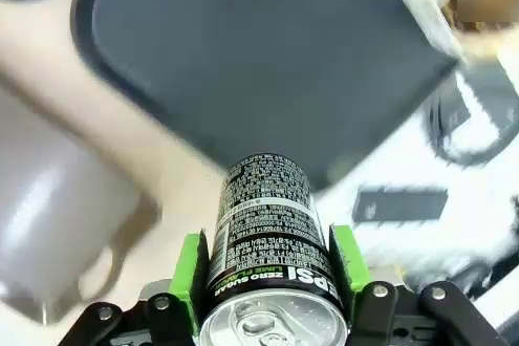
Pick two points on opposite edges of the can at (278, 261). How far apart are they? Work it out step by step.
True size ≈ 4.1 cm
Edge pixels: (210, 266), (328, 259)
Size in pixels = sqrt((328 - 210)^2 + (266 - 259)^2) = 118 px
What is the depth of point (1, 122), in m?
0.287
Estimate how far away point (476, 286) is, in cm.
62.4
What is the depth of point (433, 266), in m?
0.625
